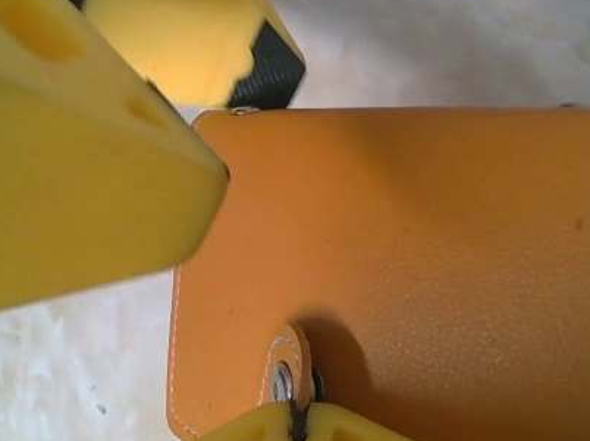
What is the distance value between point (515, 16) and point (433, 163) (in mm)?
108

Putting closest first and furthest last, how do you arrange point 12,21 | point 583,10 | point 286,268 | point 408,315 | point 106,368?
1. point 12,21
2. point 408,315
3. point 286,268
4. point 583,10
5. point 106,368

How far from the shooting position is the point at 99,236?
6.4 centimetres

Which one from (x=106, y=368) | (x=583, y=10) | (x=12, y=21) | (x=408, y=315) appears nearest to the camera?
(x=12, y=21)

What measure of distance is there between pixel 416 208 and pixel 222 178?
34mm

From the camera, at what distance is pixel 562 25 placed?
16.5 centimetres

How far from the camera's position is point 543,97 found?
166 millimetres

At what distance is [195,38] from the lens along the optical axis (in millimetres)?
139

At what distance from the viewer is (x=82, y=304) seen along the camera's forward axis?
25.5 cm

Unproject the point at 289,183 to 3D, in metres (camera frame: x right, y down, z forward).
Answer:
(-0.001, -0.007, 0.111)

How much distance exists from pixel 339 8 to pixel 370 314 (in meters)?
0.14

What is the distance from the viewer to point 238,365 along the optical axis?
0.12 meters

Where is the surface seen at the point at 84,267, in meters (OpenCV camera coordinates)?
(-0.024, 0.005, 0.066)

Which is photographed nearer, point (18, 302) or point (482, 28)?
point (18, 302)

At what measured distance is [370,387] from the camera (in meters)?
0.09

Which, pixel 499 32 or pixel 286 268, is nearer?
pixel 286 268

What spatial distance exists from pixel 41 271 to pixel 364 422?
0.05 metres

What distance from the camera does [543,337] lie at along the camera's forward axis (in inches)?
2.87

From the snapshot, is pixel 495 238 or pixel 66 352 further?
pixel 66 352

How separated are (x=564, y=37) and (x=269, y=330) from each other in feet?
0.41

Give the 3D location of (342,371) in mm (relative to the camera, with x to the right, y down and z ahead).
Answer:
(8, 24, 93)

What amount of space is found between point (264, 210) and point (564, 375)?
63 millimetres

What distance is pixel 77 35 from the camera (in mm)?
62
